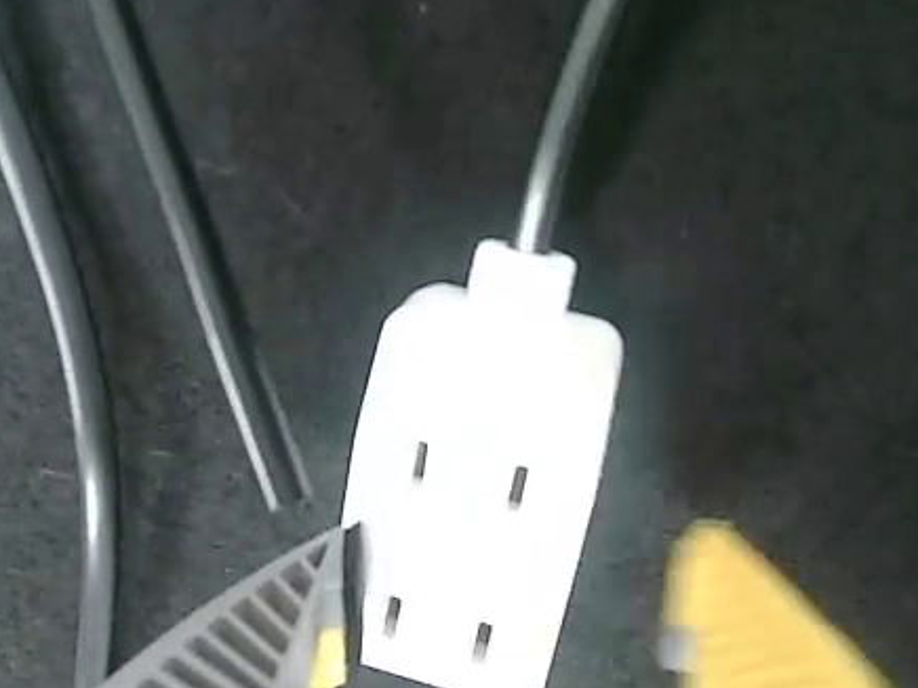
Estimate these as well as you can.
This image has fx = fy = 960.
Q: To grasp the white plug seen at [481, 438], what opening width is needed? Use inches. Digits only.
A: 1.1
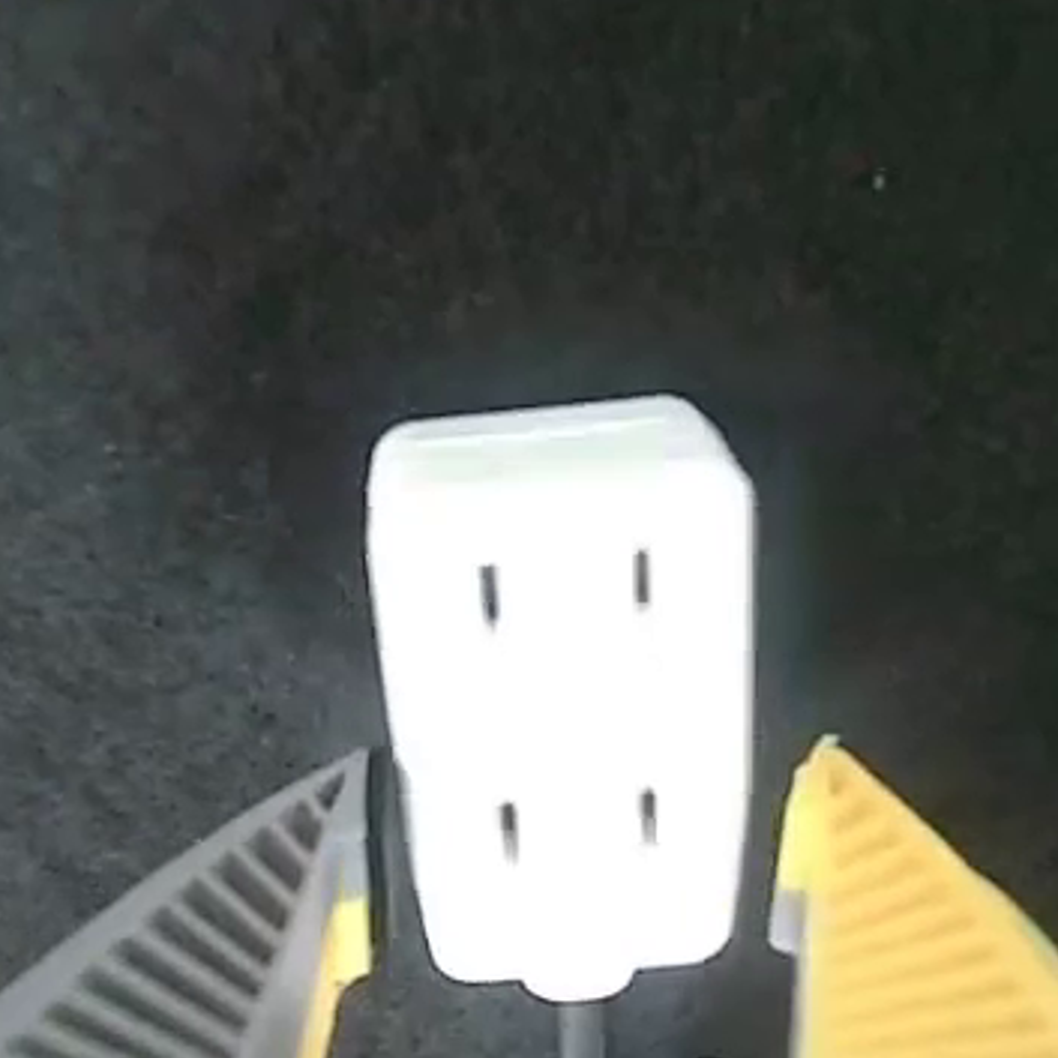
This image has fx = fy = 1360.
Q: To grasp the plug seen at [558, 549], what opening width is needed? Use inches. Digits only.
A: 1.2
